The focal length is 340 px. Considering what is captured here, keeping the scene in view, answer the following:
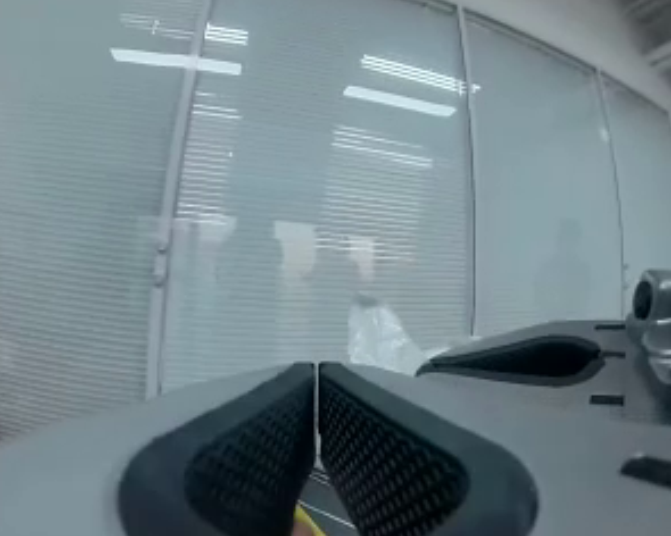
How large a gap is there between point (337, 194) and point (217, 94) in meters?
0.516

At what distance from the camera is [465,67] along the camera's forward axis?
4.106ft

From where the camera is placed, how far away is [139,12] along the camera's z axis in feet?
2.809

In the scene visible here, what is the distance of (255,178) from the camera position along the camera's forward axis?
1.013 meters

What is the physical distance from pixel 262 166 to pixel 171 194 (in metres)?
0.292

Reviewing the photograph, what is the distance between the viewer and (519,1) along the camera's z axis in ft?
4.499

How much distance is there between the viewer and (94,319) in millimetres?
881

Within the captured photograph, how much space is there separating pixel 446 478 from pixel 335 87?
1220 millimetres

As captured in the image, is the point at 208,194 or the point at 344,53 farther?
the point at 344,53

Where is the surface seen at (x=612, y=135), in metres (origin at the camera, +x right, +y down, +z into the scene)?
(1.605, -0.681, 1.577)

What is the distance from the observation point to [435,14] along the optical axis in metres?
1.217

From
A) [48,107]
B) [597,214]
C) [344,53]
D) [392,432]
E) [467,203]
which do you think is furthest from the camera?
[597,214]

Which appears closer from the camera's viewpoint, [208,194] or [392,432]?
[392,432]

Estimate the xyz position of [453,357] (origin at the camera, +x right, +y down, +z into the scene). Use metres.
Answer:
(0.063, 0.049, 0.183)

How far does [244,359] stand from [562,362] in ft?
3.166

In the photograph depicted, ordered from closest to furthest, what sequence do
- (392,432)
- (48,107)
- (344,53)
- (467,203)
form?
(392,432)
(48,107)
(344,53)
(467,203)

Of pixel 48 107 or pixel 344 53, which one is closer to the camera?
pixel 48 107

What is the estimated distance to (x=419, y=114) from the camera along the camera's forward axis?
1187mm

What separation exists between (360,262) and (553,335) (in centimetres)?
95.6

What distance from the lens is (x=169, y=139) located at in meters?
0.924

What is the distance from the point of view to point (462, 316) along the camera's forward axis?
49.30 inches

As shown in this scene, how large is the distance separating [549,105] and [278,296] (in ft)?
5.034

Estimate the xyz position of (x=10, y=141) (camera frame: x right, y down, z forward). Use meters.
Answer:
(-1.016, -0.346, 0.757)
